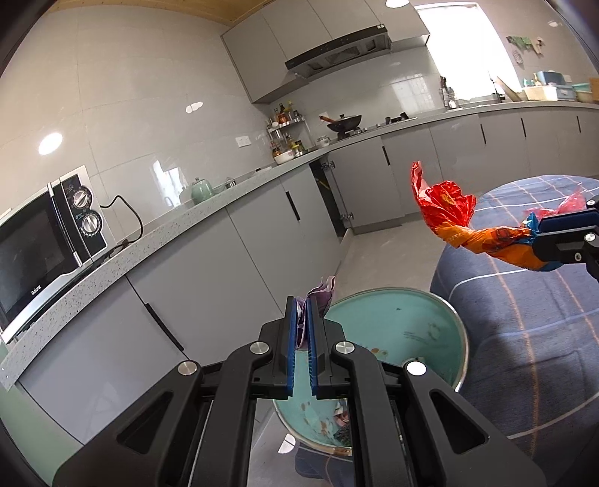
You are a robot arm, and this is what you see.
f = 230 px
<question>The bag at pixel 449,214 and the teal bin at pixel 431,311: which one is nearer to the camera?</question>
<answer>bag</answer>
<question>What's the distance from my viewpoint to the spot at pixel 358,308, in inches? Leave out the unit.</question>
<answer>12</answer>
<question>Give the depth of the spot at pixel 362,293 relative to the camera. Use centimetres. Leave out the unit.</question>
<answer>31</answer>
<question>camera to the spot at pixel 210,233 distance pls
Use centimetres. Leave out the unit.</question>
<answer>64</answer>
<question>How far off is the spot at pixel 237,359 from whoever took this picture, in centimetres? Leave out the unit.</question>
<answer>7</answer>
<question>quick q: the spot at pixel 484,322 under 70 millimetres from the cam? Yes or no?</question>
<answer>No</answer>
